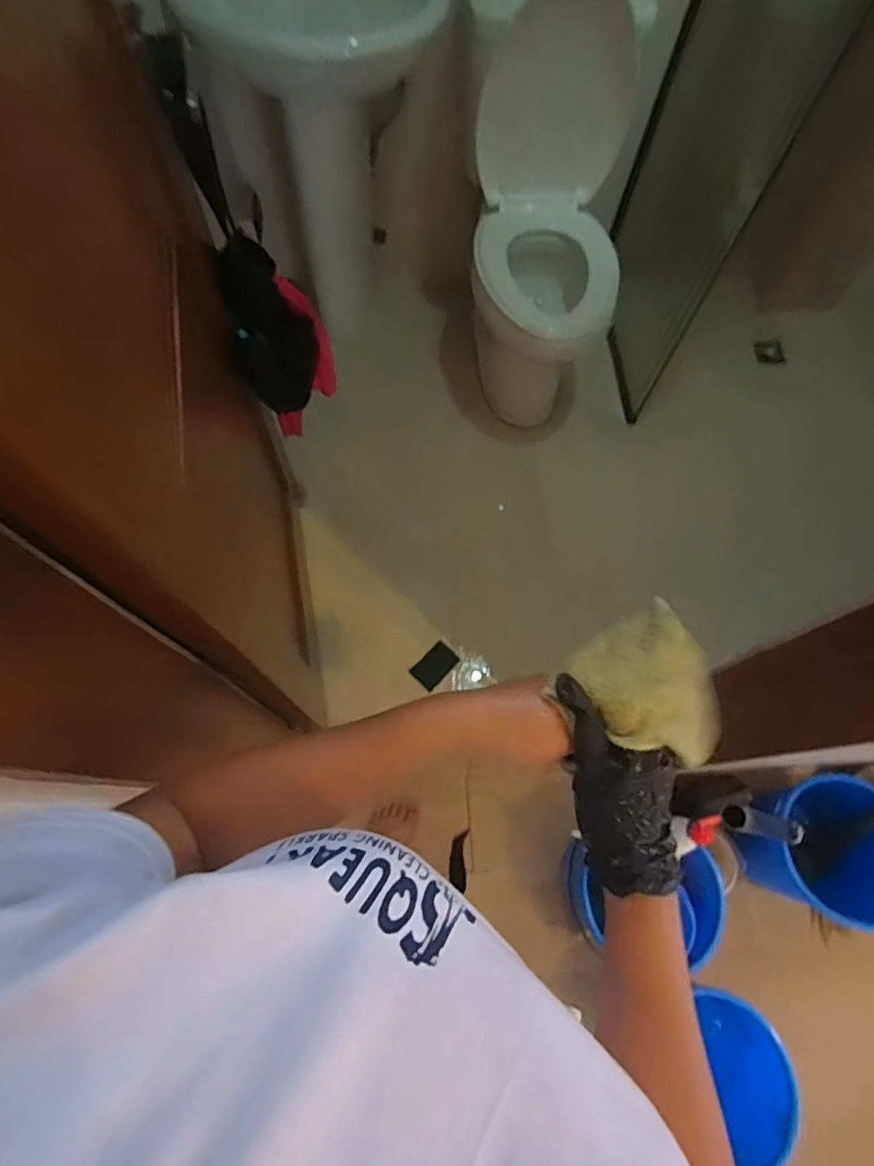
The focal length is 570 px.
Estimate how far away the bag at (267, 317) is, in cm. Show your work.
Endpoints: (240, 231), (286, 413)
Physical size ≈ 30.3 cm
Apparent size = √((286 - 240)² + (413 - 231)²) = 188 px
Depth = focal length · physical size / apparent size = 570 · 30.3 / 188 = 91.9 cm
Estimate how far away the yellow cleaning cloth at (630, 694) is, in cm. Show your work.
Endpoints: (603, 630), (704, 764)
Physical size ≈ 10.9 cm
Apparent size = √((704 - 603)² + (764 - 630)²) = 168 px
Depth = focal length · physical size / apparent size = 570 · 10.9 / 168 = 37.0 cm
